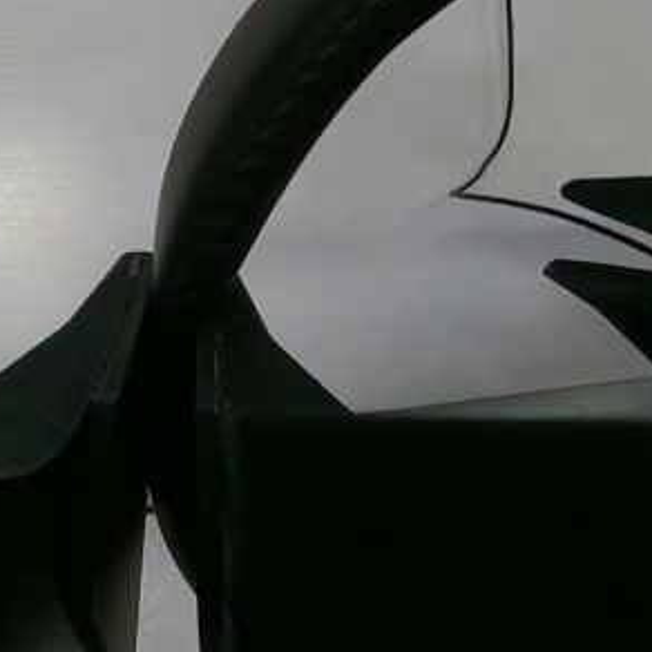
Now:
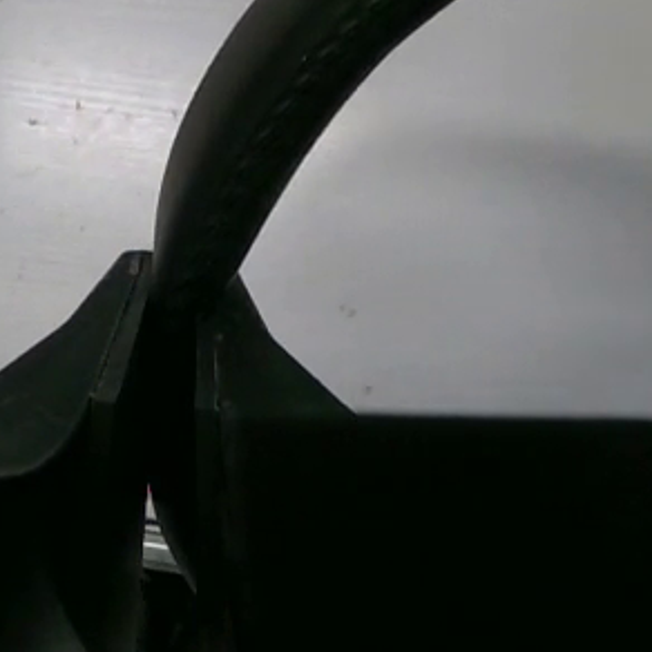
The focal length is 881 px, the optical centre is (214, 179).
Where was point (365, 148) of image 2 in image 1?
[81, 166]
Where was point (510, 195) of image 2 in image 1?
hidden
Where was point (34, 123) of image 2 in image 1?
out of view
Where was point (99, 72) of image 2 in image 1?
out of view
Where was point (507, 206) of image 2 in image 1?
hidden
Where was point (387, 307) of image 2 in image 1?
hidden
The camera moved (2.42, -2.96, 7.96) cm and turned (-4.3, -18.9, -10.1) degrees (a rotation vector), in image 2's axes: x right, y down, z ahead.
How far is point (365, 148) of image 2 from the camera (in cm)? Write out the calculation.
In image 1: (81, 166)
Lens distortion: small
Without the rotation = (81, 166) rotated by (4.3, 18.9, 10.1) degrees = (383, 102)
Disparity in y = 102 - 148 = -46 px
Pixels from centre = 102 - 179 = -77 px
Depth = (focal length × move down - pixels from centre × move ahead) / disparity = (881 × (-2.96) - (-77) × 7.96) / (-46) = (-2607.76 - (-612.92)) / (-46) = -1994.84 / (-46) = 43.4 cm
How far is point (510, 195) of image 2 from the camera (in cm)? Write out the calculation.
In image 1: hidden, so can't triangulate
Estimated depth ≈ 43.3 cm
